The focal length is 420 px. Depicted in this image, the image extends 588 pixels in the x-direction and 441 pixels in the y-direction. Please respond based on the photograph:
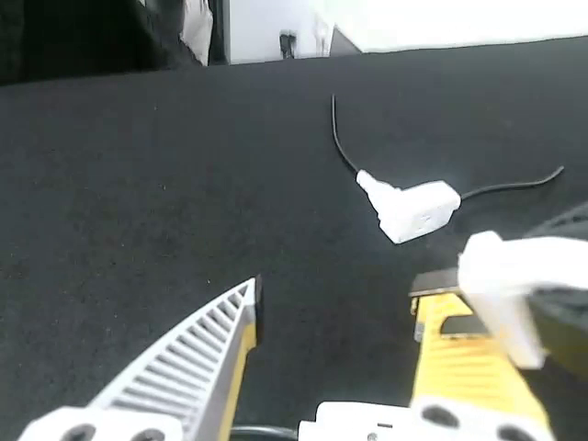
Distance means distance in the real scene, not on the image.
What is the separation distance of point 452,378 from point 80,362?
0.651ft

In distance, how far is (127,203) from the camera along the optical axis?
0.986 ft

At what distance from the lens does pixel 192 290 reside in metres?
0.25

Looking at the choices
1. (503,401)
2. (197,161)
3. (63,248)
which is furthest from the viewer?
(197,161)

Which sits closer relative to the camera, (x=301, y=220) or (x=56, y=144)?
(x=301, y=220)

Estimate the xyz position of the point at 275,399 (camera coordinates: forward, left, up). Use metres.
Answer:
(0.212, 0.004, -0.093)

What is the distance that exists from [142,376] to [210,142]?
11.45 inches

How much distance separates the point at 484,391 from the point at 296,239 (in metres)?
0.21

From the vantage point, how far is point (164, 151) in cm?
34.6

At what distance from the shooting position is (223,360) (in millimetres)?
91

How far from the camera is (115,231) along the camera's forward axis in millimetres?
281

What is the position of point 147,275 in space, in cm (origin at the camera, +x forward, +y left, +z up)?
(25.8, 8.4, -3.7)

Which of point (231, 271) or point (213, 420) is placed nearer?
point (213, 420)

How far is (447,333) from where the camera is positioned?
0.10 meters

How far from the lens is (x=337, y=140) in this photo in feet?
1.22

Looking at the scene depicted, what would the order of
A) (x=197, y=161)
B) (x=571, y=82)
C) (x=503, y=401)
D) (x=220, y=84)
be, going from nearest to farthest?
(x=503, y=401), (x=197, y=161), (x=220, y=84), (x=571, y=82)

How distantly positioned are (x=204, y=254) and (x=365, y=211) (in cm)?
12.3

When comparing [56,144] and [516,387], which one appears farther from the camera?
[56,144]

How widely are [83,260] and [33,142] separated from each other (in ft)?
0.46

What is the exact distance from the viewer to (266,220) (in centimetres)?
29.9

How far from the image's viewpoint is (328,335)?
23.9 centimetres

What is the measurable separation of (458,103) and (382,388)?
1.073 feet

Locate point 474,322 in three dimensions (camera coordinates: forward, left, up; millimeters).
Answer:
(99, -45, -25)
